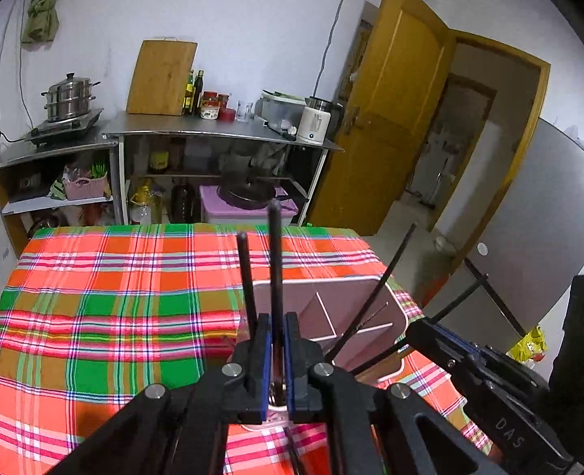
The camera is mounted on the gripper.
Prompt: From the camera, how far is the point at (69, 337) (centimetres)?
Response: 19.3

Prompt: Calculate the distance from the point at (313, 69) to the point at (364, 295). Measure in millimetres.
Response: 1597

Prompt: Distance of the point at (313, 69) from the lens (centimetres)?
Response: 135.4

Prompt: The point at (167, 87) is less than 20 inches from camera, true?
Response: no

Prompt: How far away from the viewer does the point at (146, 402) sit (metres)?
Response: 0.051

